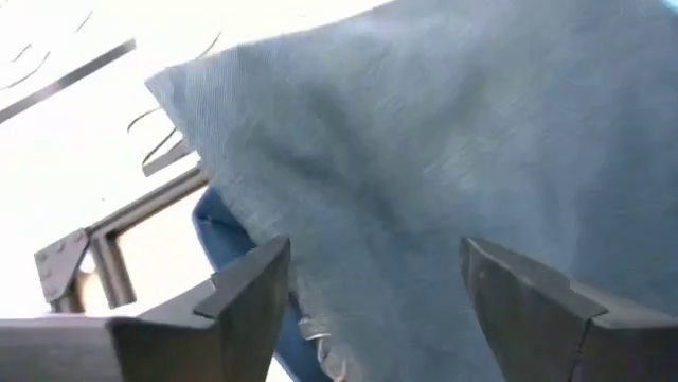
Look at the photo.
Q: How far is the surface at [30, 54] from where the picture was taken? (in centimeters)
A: 49.1cm
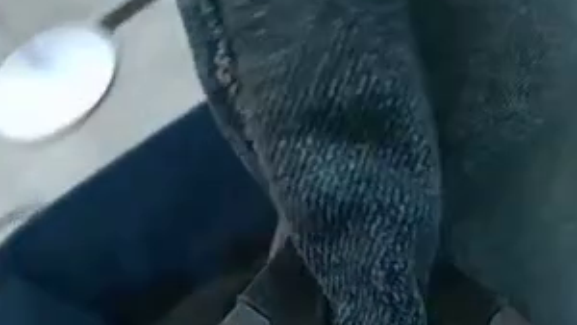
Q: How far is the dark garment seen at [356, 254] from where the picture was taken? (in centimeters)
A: 8.0cm
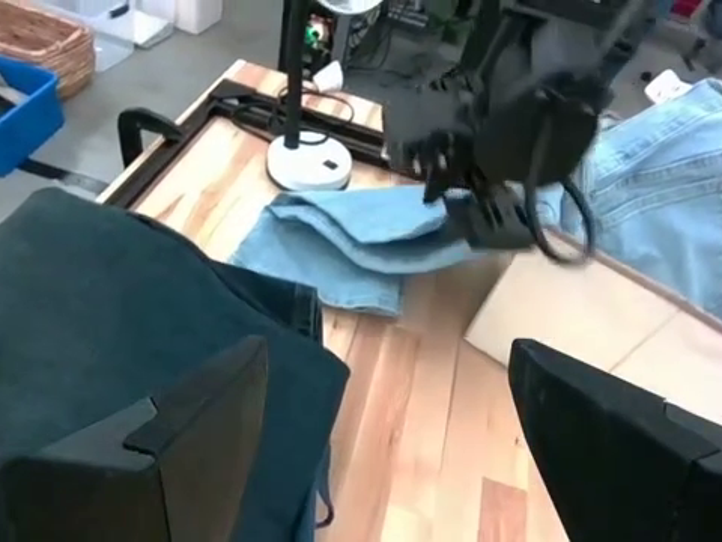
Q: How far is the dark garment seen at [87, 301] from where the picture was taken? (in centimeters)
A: 33.0cm
